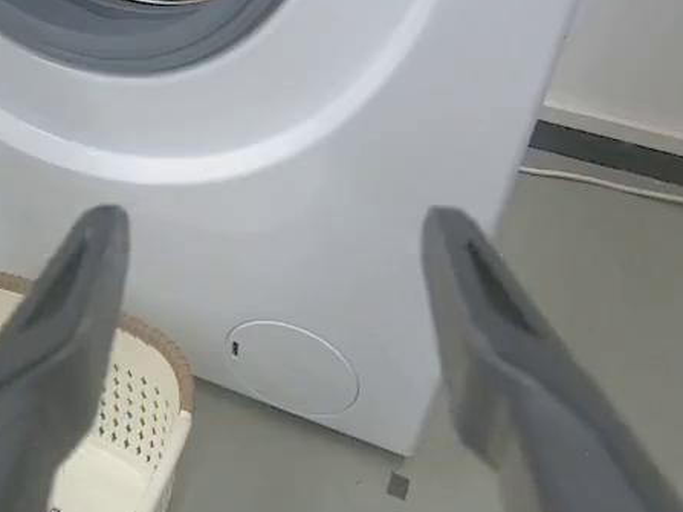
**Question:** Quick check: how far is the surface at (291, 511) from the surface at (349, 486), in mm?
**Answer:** About 55 millimeters

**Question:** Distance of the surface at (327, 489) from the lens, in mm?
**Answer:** About 655 millimeters

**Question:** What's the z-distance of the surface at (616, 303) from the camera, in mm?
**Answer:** About 859 millimeters

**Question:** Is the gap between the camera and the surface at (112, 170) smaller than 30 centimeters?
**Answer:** No

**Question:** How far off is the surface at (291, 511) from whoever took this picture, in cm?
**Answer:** About 63.6 centimeters

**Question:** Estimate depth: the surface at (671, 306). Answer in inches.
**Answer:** About 34.1 inches

